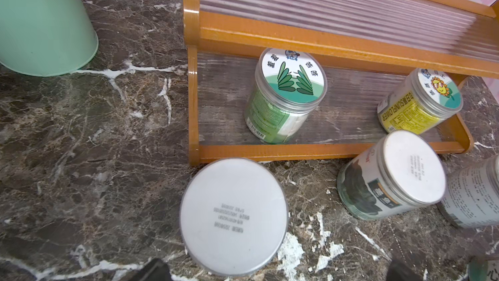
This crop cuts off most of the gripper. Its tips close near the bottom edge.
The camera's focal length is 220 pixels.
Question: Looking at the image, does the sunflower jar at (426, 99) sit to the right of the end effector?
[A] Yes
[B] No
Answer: A

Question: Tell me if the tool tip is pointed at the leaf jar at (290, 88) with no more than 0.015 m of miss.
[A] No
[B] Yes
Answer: A

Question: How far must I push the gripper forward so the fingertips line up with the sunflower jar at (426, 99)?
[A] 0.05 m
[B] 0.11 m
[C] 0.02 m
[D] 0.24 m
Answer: D

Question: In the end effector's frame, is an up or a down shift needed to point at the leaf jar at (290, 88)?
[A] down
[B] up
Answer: B

